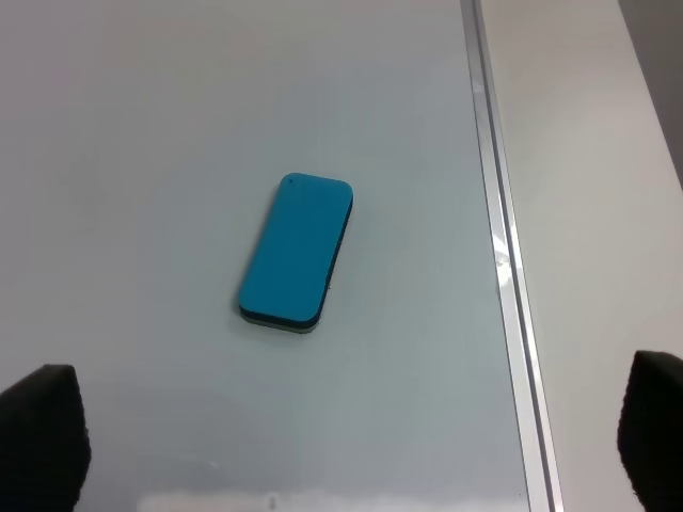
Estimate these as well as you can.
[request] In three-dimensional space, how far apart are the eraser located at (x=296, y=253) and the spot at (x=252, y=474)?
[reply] About 5.2 inches.
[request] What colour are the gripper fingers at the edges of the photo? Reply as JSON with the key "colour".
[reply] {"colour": "black"}
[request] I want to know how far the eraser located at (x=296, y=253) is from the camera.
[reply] About 15.9 inches.
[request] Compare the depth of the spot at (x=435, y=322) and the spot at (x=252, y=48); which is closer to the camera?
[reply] The spot at (x=435, y=322).
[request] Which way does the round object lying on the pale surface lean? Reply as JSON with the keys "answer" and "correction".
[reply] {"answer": "its top end leans to the right", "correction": "the object is not round; it is a rectangular block with rounded corners"}
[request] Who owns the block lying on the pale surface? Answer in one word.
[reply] Unknown
